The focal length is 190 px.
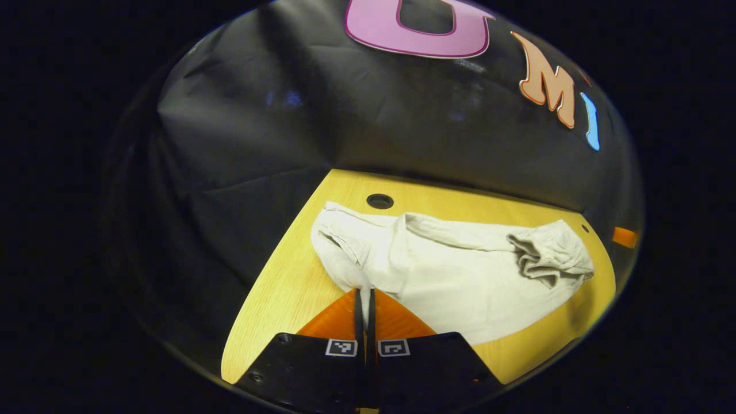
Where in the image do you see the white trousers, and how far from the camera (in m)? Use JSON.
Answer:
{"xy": [460, 282], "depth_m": 0.199}

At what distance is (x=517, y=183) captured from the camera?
1.263ft

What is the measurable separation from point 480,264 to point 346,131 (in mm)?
375

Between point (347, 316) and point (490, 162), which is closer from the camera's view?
point (347, 316)

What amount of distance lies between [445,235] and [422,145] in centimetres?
22.5

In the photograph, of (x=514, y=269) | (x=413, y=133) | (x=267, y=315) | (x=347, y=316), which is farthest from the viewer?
(x=413, y=133)

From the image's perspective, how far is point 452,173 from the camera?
404 millimetres

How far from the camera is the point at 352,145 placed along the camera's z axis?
38.0 cm

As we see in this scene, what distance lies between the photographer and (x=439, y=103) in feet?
0.928

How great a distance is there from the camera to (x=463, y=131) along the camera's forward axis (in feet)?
1.039

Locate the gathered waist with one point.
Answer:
[549,256]

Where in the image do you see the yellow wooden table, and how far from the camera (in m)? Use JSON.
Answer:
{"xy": [276, 310], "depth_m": 0.157}

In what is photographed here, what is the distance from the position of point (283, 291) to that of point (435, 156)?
0.401 m

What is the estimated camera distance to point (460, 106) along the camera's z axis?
276mm

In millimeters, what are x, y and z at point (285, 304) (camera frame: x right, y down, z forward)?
(-92, 120, 166)

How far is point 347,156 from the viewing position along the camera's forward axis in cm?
40.1

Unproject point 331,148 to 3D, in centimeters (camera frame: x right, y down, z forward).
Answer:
(-8.0, -15.8, 38.4)

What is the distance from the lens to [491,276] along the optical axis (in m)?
0.206

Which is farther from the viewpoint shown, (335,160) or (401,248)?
(335,160)

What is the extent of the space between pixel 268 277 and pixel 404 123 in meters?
0.379
